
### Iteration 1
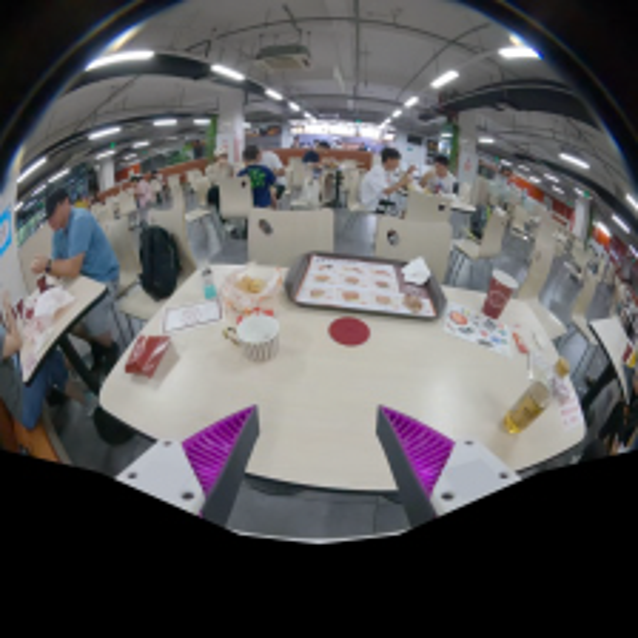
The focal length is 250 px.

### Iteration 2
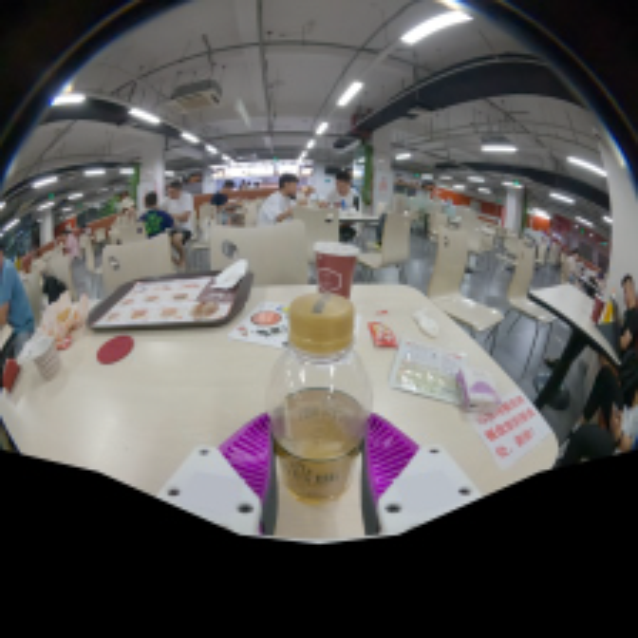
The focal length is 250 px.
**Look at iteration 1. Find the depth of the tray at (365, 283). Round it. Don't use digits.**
seventy centimetres

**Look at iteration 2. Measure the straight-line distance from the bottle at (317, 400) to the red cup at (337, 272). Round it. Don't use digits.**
thirty-seven centimetres

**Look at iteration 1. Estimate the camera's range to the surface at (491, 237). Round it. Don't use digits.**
one hundred sixty-four centimetres

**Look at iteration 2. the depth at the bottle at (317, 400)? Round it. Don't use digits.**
ten centimetres

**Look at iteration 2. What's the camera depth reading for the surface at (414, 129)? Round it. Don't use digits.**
four hundred sixty-four centimetres

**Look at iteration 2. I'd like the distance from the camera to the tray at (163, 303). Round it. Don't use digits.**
fifty centimetres

